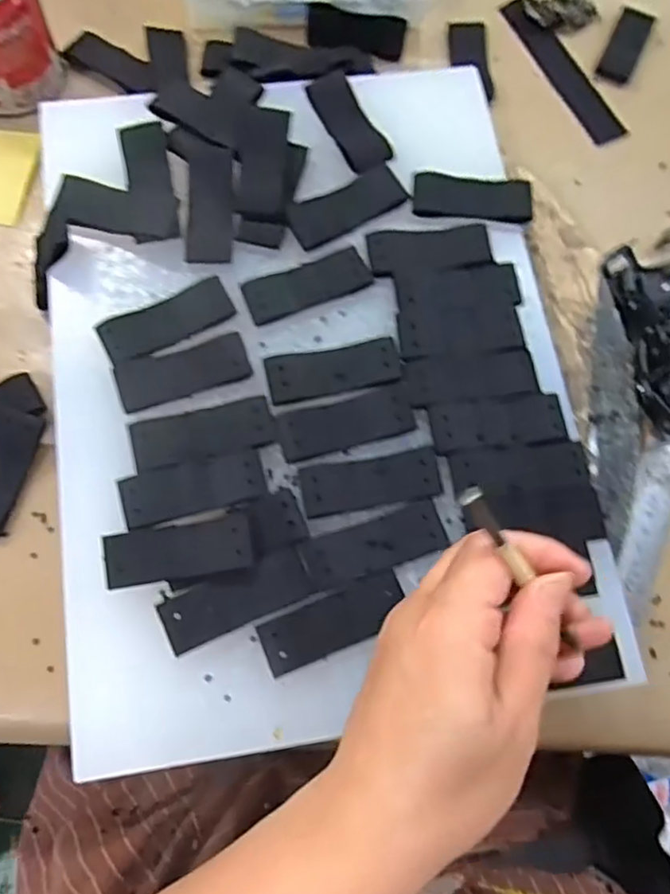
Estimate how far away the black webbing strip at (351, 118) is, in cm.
35.2
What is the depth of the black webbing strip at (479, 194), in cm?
34.5
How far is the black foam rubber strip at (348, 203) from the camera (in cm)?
33.9
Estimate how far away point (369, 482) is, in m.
0.293
